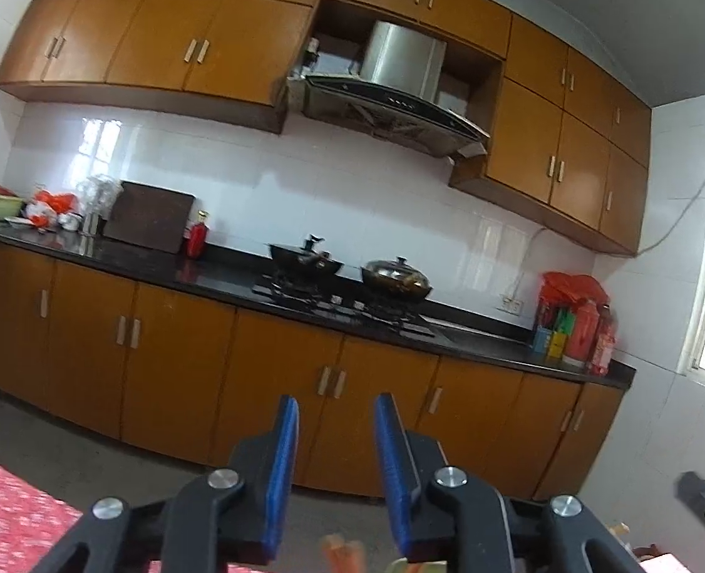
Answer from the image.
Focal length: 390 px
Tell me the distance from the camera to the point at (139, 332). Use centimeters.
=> Approx. 120cm.
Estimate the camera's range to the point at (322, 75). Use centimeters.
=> Approx. 131cm.
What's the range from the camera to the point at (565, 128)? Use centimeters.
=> Approx. 159cm.
